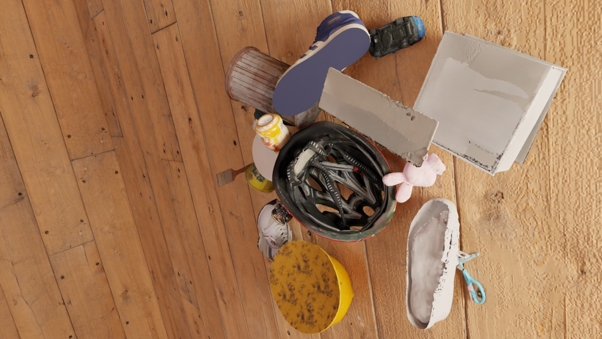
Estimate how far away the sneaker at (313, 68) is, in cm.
84.7
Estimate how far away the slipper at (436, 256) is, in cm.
80.4
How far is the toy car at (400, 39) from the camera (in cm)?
76.3
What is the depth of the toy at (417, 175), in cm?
80.0
